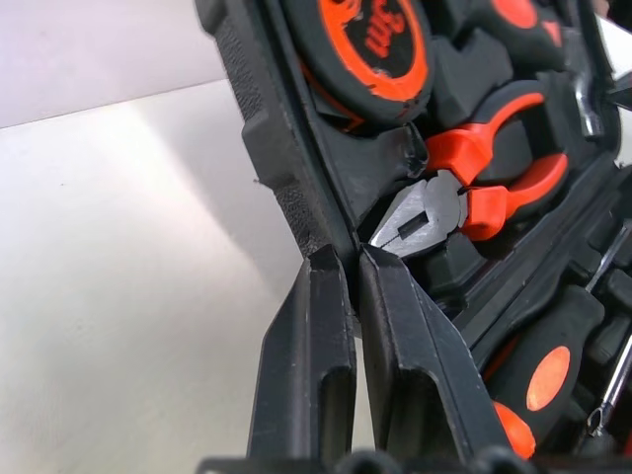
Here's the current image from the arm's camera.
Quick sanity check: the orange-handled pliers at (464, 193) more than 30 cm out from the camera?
no
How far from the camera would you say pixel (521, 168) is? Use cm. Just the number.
15.5
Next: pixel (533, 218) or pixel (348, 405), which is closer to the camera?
pixel (348, 405)
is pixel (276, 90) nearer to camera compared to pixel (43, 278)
yes
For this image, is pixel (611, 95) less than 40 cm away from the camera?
yes
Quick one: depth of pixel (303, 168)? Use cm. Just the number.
9.1
